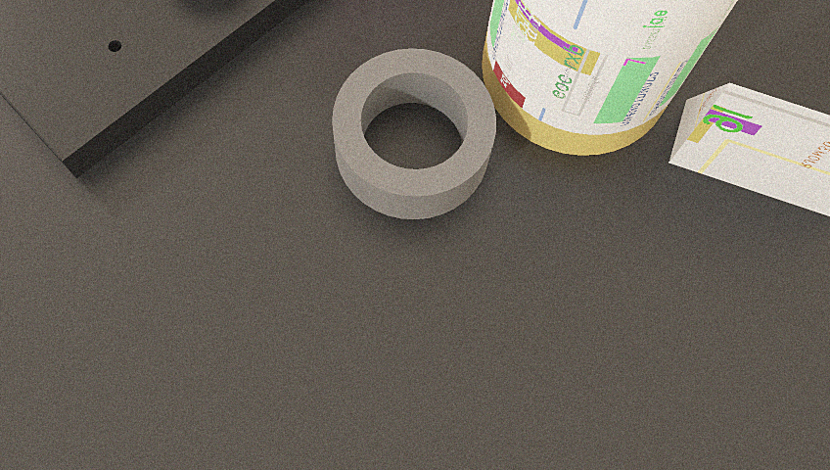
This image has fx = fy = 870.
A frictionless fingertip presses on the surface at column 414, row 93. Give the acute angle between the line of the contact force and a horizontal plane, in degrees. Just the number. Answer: 0
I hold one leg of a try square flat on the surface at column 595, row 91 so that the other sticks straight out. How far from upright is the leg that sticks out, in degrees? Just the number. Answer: 90
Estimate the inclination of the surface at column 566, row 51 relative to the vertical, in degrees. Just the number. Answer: 0
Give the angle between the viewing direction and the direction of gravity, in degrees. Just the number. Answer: 20
